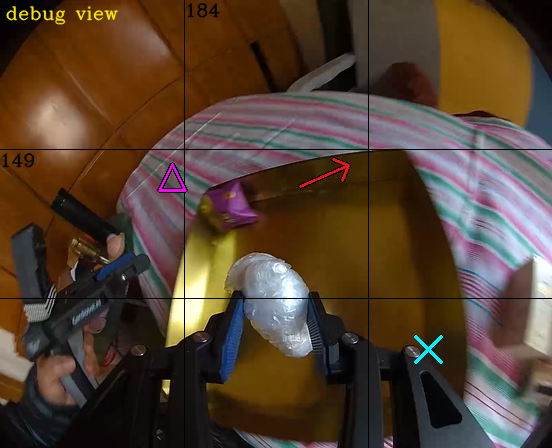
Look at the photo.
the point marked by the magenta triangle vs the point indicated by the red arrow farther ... The point marked by the magenta triangle
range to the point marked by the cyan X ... 14.2 centimetres
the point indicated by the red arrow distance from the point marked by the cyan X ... 22.5 centimetres
